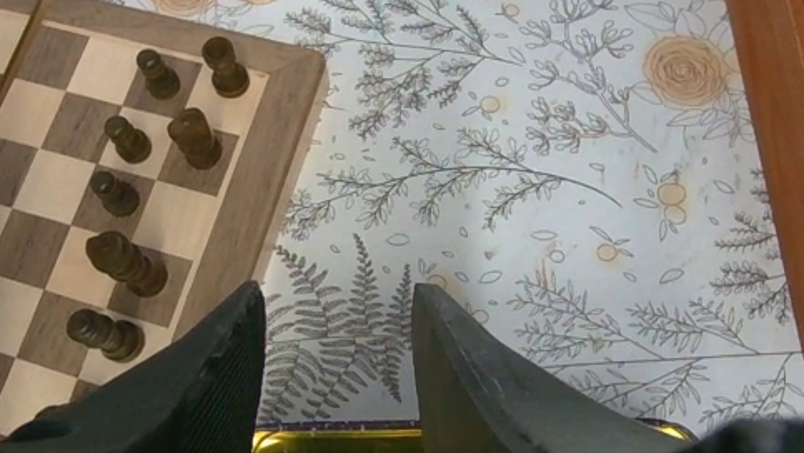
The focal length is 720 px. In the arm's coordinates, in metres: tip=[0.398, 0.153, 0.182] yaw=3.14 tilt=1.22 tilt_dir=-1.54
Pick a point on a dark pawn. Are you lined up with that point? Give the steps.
Dark pawn: pixel (230, 75)
Going straight down, the gripper lands at: (378, 389)
Offset right in the image: about -0.062 m
Offset up in the image: about 0.134 m
Image right, in the arm's axes = (cos(yaw), sin(yaw)) = (cos(3.14), sin(3.14)) = (-1.000, 0.002)
Image up, in the arm's axes = (-sin(yaw), cos(yaw)) = (-0.002, -1.000)
Move = offset right * image right + offset up * image up = -0.062 * (-1.000, 0.002) + 0.134 * (-0.002, -1.000) = (0.062, -0.134) m
Goal = tip + move = (0.398, 0.153) + (0.062, -0.134) = (0.460, 0.019) m
Distance to move = sqrt(0.062^2 + (-0.134)^2) = 0.148 m
Lined up (within 0.02 m)? 0.148 >= 0.02, so no
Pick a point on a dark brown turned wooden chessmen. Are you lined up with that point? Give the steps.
Dark brown turned wooden chessmen: pixel (192, 134)
Going straight down, the gripper lands at: (378, 389)
Offset right in the image: about -0.072 m
Offset up in the image: about 0.098 m
Image right, in the arm's axes = (cos(yaw), sin(yaw)) = (cos(3.14), sin(3.14)) = (-1.000, 0.002)
Image up, in the arm's axes = (-sin(yaw), cos(yaw)) = (-0.002, -1.000)
Move = offset right * image right + offset up * image up = -0.072 * (-1.000, 0.002) + 0.098 * (-0.002, -1.000) = (0.072, -0.098) m
Goal = tip + move = (0.398, 0.153) + (0.072, -0.098) = (0.470, 0.055) m
Distance to move = sqrt(0.072^2 + (-0.098)^2) = 0.122 m
Lined up (within 0.02 m)? 0.122 >= 0.02, so no
